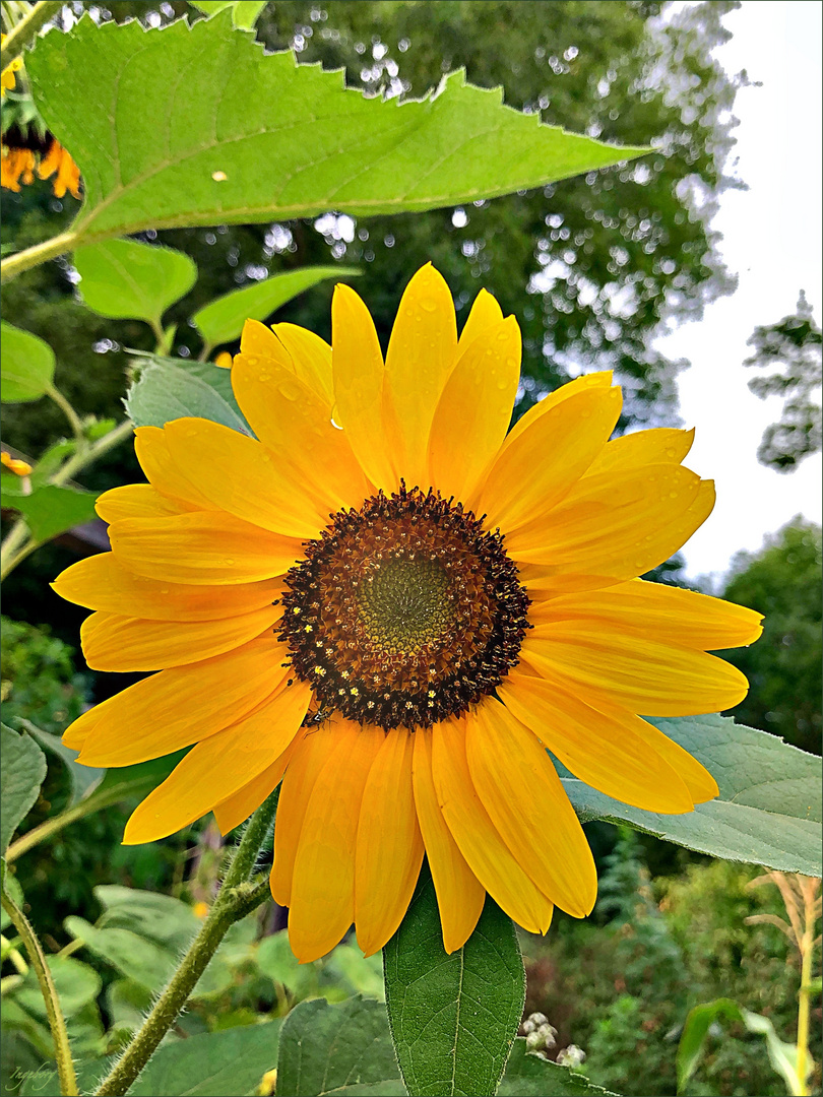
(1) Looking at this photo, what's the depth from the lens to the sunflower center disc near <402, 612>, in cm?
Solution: roughly 29.4cm
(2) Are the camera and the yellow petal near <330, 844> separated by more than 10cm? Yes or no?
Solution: yes
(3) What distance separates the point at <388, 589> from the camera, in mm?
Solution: roughly 293mm
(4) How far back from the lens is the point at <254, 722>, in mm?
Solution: roughly 268mm
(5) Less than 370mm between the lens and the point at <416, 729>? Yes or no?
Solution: yes
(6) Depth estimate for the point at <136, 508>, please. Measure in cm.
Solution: roughly 26.2cm
